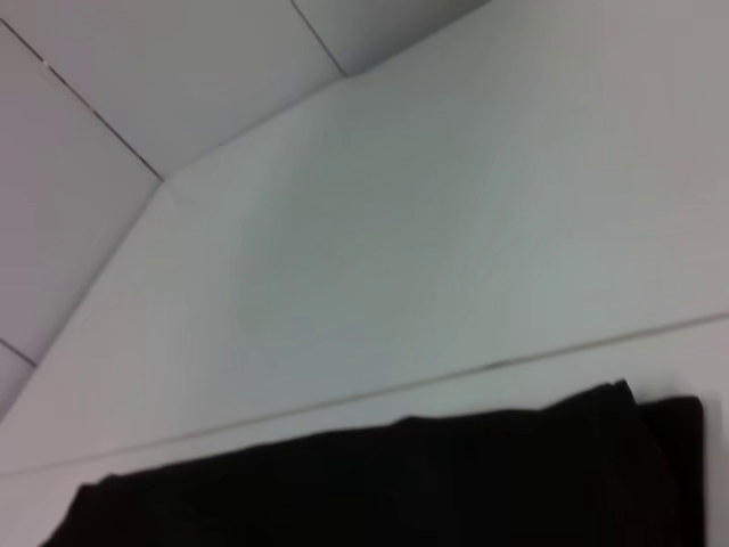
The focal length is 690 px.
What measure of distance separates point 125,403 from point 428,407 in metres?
0.389

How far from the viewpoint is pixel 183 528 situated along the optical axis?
47.2cm

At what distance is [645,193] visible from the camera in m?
0.447

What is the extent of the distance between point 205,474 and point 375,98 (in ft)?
1.711

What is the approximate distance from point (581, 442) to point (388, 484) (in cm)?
11.5

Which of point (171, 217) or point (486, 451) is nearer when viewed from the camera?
point (486, 451)

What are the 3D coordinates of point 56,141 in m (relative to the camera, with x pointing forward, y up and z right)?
(1.042, 0.201, -0.471)

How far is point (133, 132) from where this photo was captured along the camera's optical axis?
1.124 m

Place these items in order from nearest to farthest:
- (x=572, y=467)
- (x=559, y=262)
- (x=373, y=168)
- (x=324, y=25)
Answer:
(x=572, y=467) → (x=559, y=262) → (x=373, y=168) → (x=324, y=25)

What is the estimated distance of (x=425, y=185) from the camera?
0.629 m

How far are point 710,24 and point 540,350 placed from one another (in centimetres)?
31.2

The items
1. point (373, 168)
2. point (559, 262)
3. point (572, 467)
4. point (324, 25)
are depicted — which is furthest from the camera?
point (324, 25)

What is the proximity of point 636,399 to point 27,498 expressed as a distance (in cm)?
59.7

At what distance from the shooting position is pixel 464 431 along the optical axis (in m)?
0.392

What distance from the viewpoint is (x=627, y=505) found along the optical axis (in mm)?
304

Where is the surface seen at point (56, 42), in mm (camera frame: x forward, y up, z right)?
(1027, 344, -463)

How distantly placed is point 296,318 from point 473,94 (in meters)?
0.293

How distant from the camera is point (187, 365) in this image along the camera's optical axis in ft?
2.201

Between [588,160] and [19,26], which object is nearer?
[588,160]

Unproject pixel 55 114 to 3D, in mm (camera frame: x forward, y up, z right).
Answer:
(1051, 244, -476)

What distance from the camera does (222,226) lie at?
2.864 ft

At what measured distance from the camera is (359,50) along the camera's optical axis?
3.087 feet
